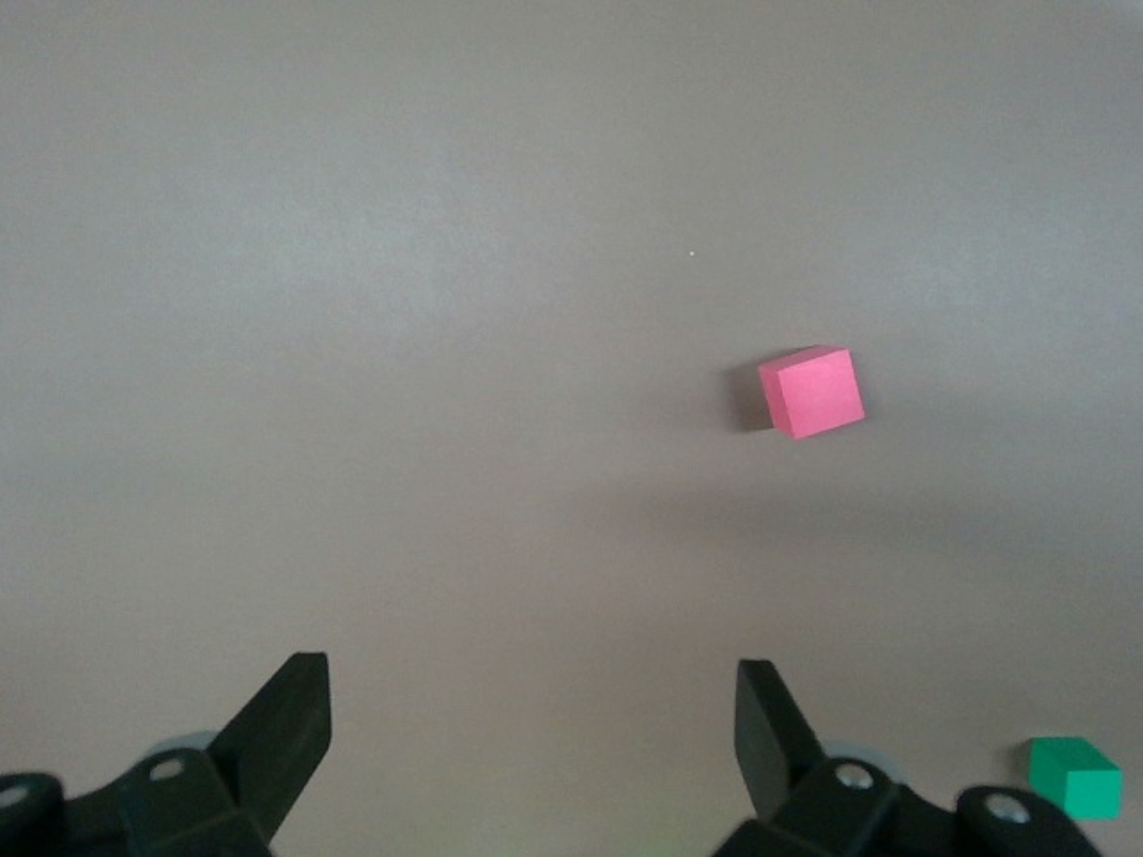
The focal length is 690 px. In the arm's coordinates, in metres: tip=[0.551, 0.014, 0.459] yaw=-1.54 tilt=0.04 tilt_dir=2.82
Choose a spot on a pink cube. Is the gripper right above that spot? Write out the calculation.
Pink cube: at (811, 384)
Spot straight below the gripper: (573, 439)
Gap right in the image ≈ 0.194 m
Gap up in the image ≈ 0.049 m
Image right, in the arm's axes = (cos(yaw), sin(yaw)) = (cos(-1.54), sin(-1.54)) = (0.031, -1.000)
Image up, in the arm's axes = (-sin(yaw), cos(yaw)) = (1.000, 0.031)
Move = gap right × image right + gap up × image up = 0.194 × (0.031, -1.000) + 0.049 × (1.000, 0.031) = (0.055, -0.192) m
Goal = tip + move = (0.551, 0.014) + (0.055, -0.192) = (0.606, -0.178) m
Length of the move = √(0.055² + (-0.192)²) = 0.200 m
Lined up (within 0.02 m)? 0.200 ≥ 0.02, so no
